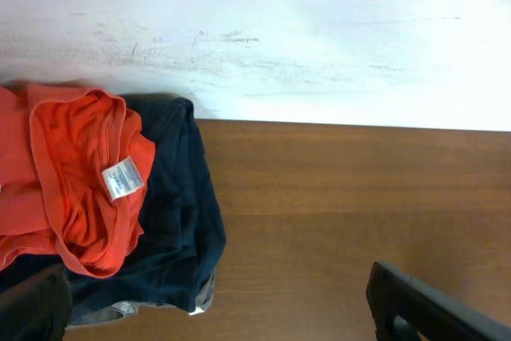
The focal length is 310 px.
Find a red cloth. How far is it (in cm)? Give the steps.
Pixel: (32, 140)
Endpoints: (37, 253), (47, 86)
Size in pixels = sqrt((47 - 37)^2 + (253 - 86)^2) = 167 px
Actual size ≈ 17.1 cm
Distance = focal length * actual size / size in pixels = 310 * 17.1 / 167 = 31.7 cm
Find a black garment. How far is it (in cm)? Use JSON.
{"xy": [165, 273], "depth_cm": 31.8}
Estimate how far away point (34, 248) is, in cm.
28.8
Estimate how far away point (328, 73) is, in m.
0.382
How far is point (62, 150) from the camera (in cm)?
31.5
